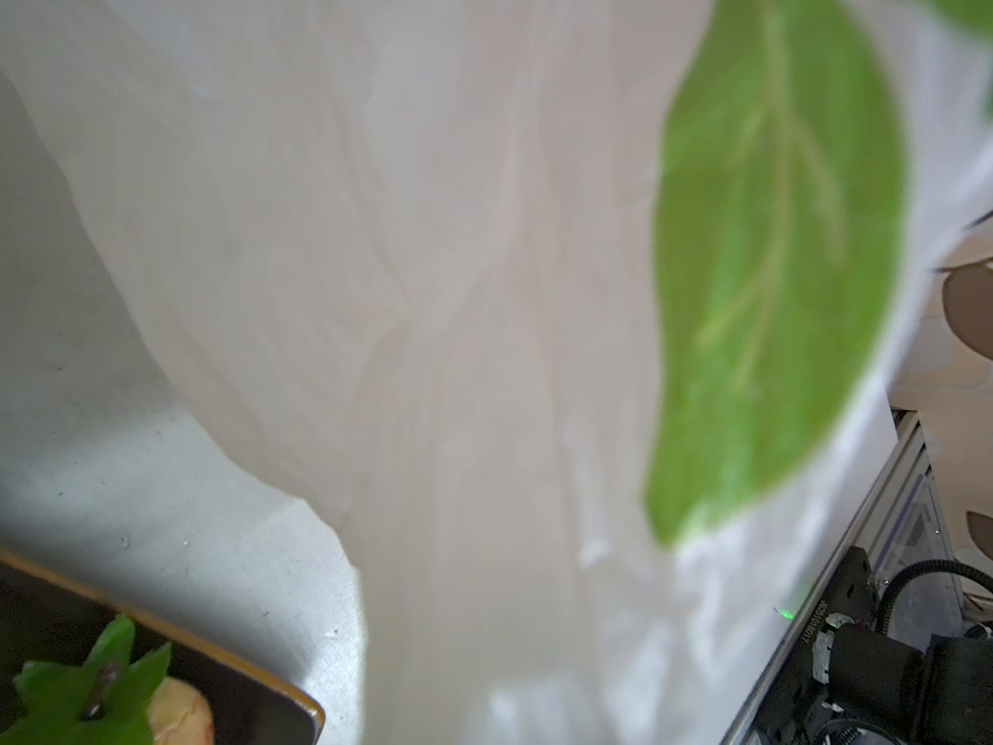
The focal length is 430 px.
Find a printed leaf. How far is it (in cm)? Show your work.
Position in the image: (984, 314)
Endpoints: (975, 266), (992, 360)
Span in the image = sqrt((992 - 975)^2 + (360 - 266)^2) = 96 px
Actual span ≈ 9.8 cm
Distance from the camera = focal length * actual span / span in the image = 430 * 9.8 / 96 = 43.9 cm
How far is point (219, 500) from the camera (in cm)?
16.5
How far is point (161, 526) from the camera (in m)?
0.16
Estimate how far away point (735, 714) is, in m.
0.32
